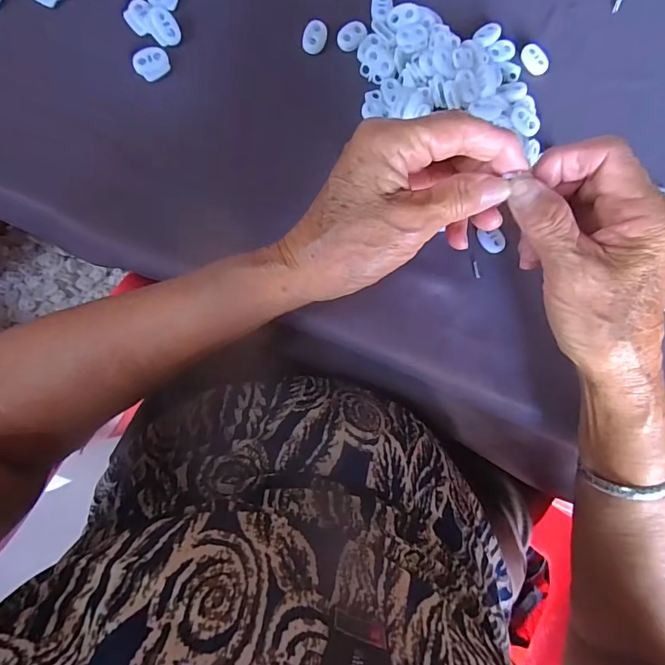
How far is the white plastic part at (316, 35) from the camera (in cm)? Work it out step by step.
Endpoints: (315, 19), (315, 55)
Physical size ≈ 2.5 cm
Size in the image = 55 - 19 = 36 px
Focal length ≈ 440 px
Depth = focal length * physical size / size in the image = 440 * 2.5 / 36 = 30.6 cm
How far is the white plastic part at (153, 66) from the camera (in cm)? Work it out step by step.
Endpoints: (132, 64), (170, 64)
Physical size ≈ 2.5 cm
Size in the image = 170 - 132 = 38 px
Depth = focal length * physical size / size in the image = 440 * 2.5 / 38 = 28.9 cm
